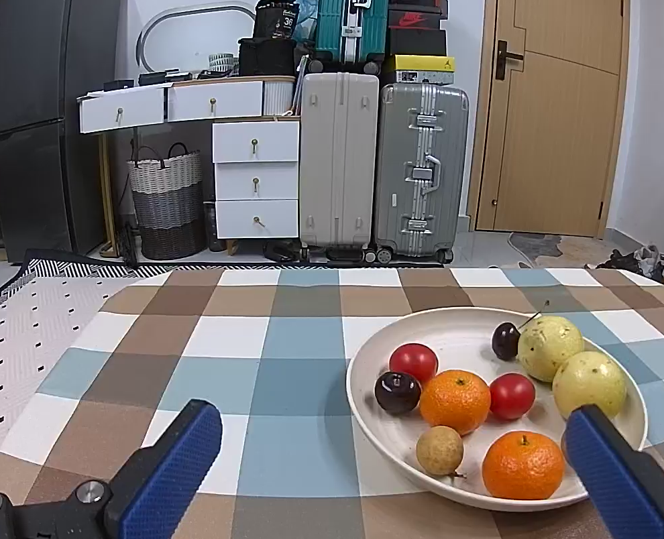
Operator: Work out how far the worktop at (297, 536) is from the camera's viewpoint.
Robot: 0.167 m
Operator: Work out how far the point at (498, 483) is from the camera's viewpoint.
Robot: 0.163 m
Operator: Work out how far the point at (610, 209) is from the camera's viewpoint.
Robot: 2.233 m
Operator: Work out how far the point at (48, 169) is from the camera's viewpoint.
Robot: 1.562 m
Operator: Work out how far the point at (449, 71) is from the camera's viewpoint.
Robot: 1.579 m
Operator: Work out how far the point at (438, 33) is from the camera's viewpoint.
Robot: 1.529 m
